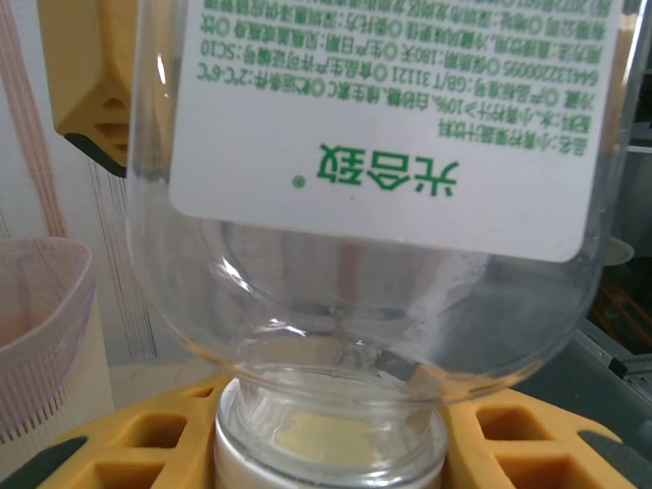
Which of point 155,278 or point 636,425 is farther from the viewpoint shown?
point 636,425

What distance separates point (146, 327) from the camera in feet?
2.55

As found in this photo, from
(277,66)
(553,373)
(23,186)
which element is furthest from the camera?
(553,373)

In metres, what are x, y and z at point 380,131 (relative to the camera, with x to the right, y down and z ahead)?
(0.008, -0.015, 0.056)

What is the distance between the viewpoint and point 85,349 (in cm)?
43.0

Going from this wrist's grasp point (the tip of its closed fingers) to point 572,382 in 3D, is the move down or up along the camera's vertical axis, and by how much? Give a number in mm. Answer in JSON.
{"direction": "down", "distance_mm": 232}

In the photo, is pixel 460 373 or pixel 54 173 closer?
pixel 460 373

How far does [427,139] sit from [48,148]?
721mm

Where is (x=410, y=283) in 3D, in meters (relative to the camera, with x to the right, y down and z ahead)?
(0.013, 0.006, 0.060)

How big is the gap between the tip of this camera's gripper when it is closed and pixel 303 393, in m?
0.03

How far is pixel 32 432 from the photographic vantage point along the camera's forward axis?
36.3 cm

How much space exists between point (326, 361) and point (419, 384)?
1.5 centimetres

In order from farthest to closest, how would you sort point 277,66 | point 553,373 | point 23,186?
point 553,373 → point 23,186 → point 277,66

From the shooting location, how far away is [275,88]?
55mm

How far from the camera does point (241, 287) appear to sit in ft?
0.20

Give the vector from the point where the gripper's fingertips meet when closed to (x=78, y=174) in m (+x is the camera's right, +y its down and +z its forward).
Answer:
(-0.394, -0.143, 0.543)

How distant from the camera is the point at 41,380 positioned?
0.35 m

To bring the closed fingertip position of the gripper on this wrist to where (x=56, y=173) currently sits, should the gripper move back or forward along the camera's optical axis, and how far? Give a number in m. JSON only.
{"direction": "forward", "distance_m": 0.535}

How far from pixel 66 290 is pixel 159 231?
54.5cm

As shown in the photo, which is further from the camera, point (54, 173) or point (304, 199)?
point (54, 173)

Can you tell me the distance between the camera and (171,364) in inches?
28.58

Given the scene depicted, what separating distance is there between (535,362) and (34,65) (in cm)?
72.4

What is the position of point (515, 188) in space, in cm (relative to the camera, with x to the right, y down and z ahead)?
(2.8, -0.8, 5.7)

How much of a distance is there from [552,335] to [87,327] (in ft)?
1.59

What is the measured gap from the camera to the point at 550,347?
6.4 centimetres

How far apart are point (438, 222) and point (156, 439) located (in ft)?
0.21

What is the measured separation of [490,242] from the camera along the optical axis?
0.06m
